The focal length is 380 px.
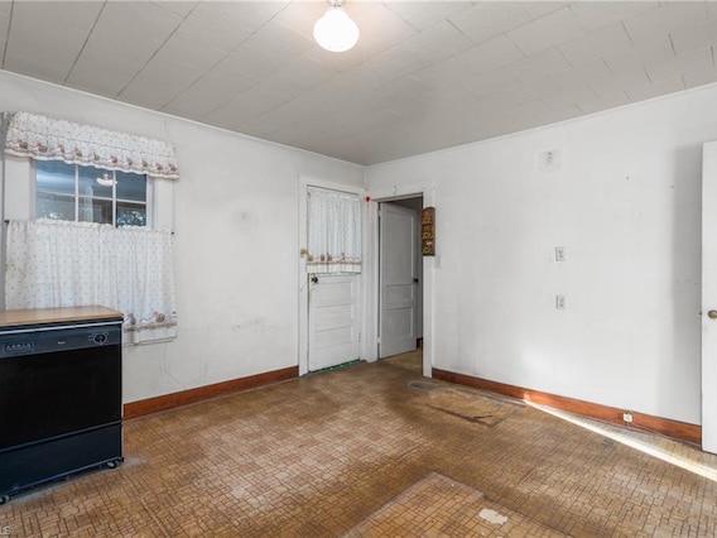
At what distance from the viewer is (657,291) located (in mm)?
2937

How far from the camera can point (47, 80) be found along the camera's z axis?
9.01 feet

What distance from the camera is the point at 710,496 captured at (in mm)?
2140

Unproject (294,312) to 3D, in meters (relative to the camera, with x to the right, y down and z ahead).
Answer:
(-0.74, 0.51, 4.40)

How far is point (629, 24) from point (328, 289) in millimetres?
3673

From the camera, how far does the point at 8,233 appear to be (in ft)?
8.54

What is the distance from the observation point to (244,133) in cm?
384

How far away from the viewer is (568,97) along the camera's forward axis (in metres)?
2.92

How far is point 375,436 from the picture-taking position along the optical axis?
9.54 feet

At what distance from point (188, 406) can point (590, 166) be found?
13.7 ft

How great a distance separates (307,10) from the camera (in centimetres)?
193

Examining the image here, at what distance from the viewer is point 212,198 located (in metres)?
3.69

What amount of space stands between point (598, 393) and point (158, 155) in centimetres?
429

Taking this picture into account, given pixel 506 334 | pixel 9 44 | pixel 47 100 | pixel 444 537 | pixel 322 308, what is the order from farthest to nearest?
pixel 322 308, pixel 506 334, pixel 47 100, pixel 9 44, pixel 444 537

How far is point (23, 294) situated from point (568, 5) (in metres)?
3.78

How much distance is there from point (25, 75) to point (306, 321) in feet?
10.5

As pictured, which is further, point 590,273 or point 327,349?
point 327,349

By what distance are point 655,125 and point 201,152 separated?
12.7 feet

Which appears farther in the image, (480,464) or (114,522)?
(480,464)

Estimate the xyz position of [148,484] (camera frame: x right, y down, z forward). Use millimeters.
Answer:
(-1262, 1294, 2278)

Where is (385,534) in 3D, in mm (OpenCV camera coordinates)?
(132, 1290, 1831)

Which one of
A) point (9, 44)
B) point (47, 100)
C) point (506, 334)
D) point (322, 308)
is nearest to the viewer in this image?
point (9, 44)
